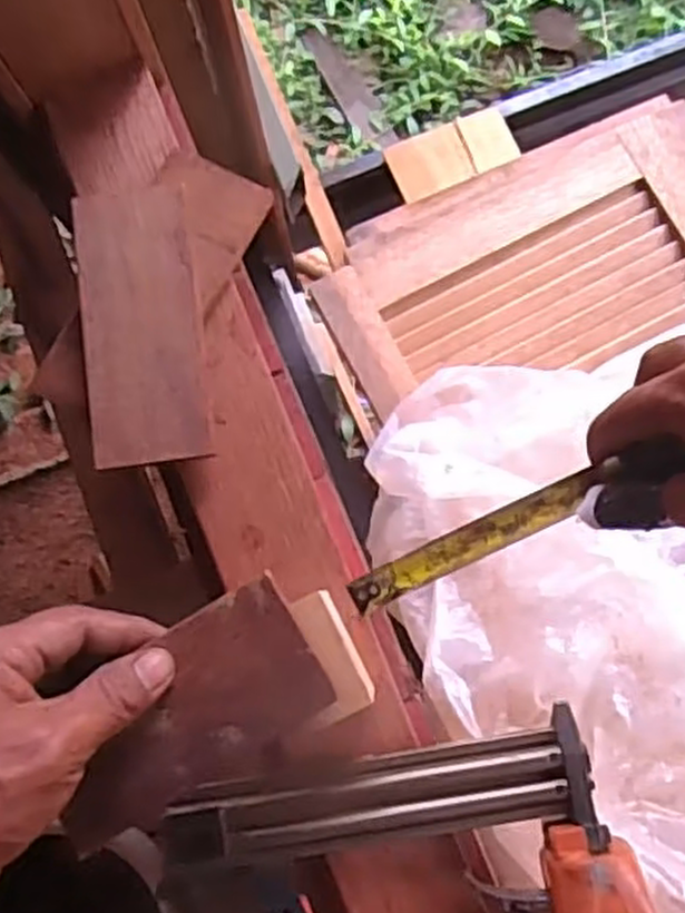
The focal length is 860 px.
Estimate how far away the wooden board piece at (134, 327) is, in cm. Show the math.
Edges: (130, 190), (155, 464)
Real size ≈ 15.0 cm
Size in the image = √((155 − 130)² + (464 − 190)²) = 275 px
Depth = focal length × real size / size in the image = 860 × 15.0 / 275 = 46.9 cm
